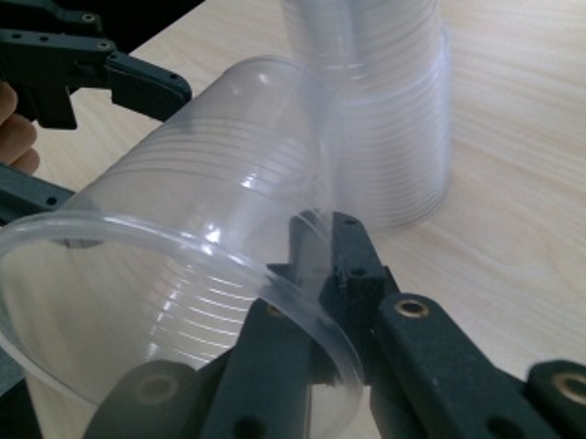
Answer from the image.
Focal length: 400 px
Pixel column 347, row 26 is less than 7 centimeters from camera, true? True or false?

False

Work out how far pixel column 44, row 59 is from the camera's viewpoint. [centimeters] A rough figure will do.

17 centimeters from the camera.

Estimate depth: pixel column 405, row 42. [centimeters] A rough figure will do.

15 centimeters.

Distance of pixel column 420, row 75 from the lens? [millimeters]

Its depth is about 159 millimeters.

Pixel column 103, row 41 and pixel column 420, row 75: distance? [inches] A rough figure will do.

About 5 inches, straight-line.

